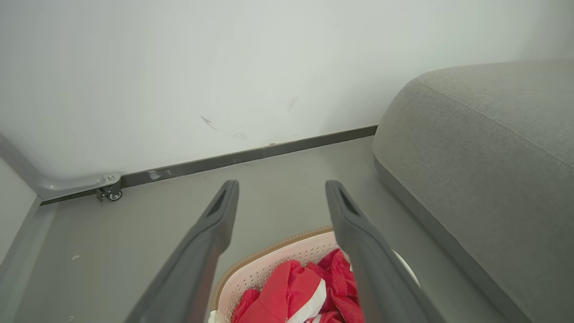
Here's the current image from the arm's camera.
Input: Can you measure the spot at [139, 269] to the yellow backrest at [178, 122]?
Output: no yellow backrest in view
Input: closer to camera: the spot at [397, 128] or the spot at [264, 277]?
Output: the spot at [264, 277]
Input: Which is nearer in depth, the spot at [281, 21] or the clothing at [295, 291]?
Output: the clothing at [295, 291]
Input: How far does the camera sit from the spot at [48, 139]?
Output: 0.521 m
